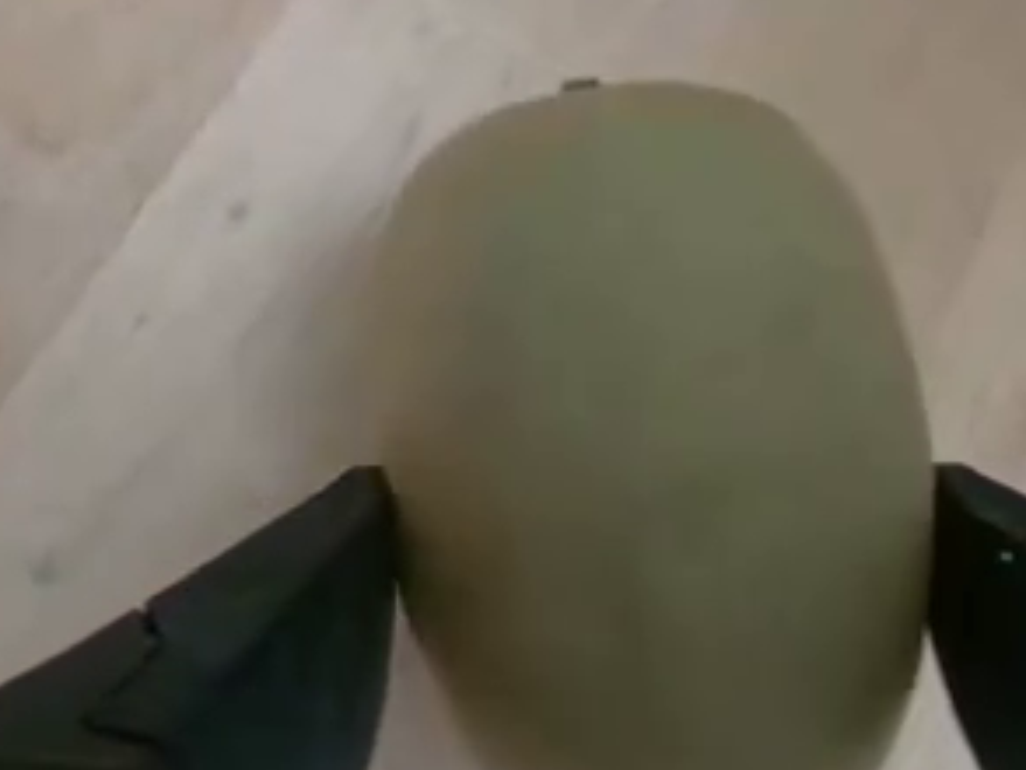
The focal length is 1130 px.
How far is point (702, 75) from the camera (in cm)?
14.9
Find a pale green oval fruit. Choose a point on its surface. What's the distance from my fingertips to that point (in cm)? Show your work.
Where the fingertips would meet: pixel (650, 509), depth ~ 10.9 cm
Pale green oval fruit: pixel (656, 449), depth ~ 8.9 cm
Forward = object depth - fingertip depth = 8.9 - 10.9 = -2.0 cm
Right of the fingertips ~ -0.1 cm
Down from the fingertips ~ -0.8 cm
Distance = sqrt(forward**2 + right**2 + down**2) = sqrt((-2.0)**2 + (-0.1)**2 + (-0.8)**2) = 2.2 cm
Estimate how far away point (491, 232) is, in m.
0.094
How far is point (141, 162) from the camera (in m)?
0.118
